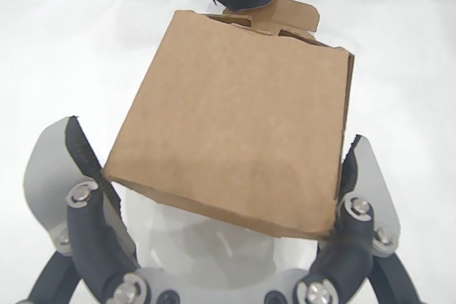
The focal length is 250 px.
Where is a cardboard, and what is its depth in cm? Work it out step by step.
Location: (232, 129)
Opposite edges: (144, 77), (342, 135)
Size in pixels = sqrt((342 - 144)^2 + (135 - 77)^2) = 206 px
Physical size ≈ 8.1 cm
Depth = focal length * physical size / size in pixels = 250 * 8.1 / 206 = 9.8 cm
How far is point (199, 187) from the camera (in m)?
0.08
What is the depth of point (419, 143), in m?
0.18
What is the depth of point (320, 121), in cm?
9.7
